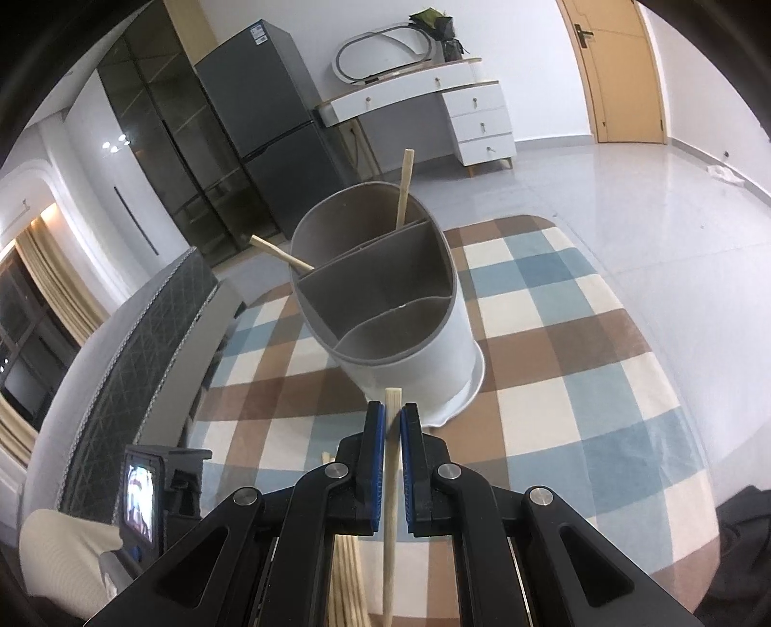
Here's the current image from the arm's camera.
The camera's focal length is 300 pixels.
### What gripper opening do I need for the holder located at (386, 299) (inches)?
4.0in

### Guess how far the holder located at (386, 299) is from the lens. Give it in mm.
Close to 228mm.

